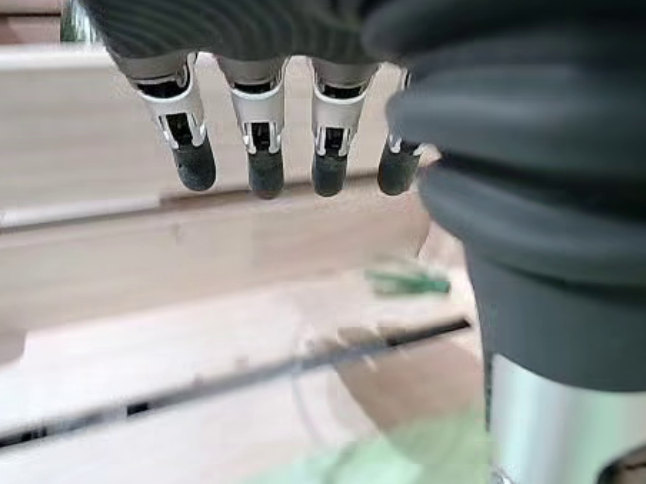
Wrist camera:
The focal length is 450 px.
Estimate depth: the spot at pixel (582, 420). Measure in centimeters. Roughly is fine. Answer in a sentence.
Relative to the camera, the spot at pixel (582, 420) sits at a depth of 7 cm.
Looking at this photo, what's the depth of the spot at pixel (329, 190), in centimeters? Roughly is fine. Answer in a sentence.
From the viewpoint of this photo, the spot at pixel (329, 190) is 19 cm away.
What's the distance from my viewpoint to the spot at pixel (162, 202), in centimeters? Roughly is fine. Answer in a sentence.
The range from the camera to the spot at pixel (162, 202) is 26 cm.
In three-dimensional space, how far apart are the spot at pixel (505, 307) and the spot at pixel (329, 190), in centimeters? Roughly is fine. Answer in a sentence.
A straight line from the spot at pixel (505, 307) to the spot at pixel (329, 190) would be 13 cm long.
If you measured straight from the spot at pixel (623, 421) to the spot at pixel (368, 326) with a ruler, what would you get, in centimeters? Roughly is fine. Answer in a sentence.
The spot at pixel (623, 421) and the spot at pixel (368, 326) are 22 cm apart.
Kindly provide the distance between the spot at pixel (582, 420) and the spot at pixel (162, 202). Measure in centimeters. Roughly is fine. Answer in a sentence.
A straight line from the spot at pixel (582, 420) to the spot at pixel (162, 202) would be 25 cm long.
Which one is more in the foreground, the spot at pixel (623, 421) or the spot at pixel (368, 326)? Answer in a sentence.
In the comparison between the spot at pixel (623, 421) and the spot at pixel (368, 326), the closer to the camera is the spot at pixel (623, 421).
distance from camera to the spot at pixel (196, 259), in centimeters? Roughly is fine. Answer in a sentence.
By my estimate, the spot at pixel (196, 259) is 30 cm from the camera.
